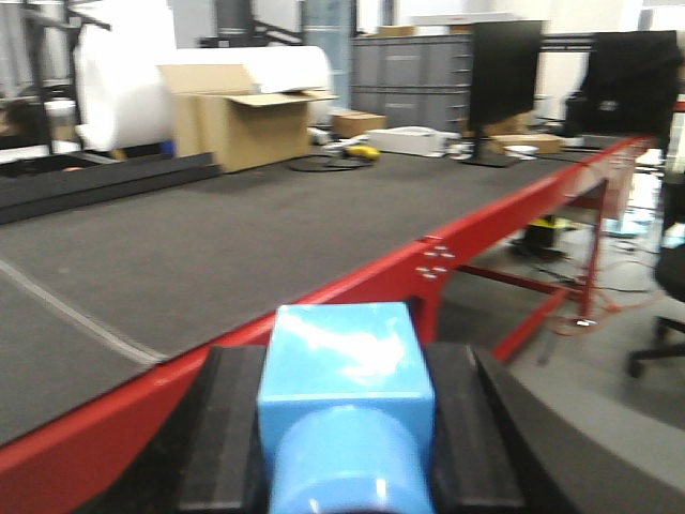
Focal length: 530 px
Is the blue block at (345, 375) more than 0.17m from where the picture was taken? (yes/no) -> No
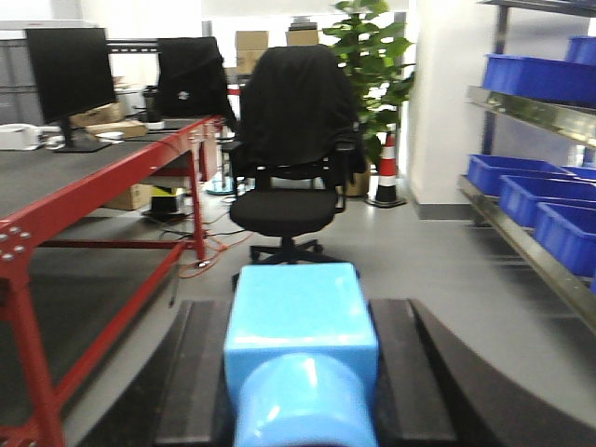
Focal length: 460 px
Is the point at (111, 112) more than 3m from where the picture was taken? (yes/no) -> No
